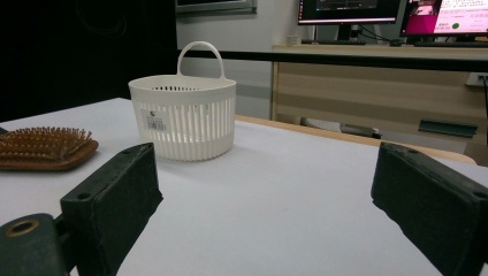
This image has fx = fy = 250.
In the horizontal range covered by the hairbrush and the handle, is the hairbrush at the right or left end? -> left
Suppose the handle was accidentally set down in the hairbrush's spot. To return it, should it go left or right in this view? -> right
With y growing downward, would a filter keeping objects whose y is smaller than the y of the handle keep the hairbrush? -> no
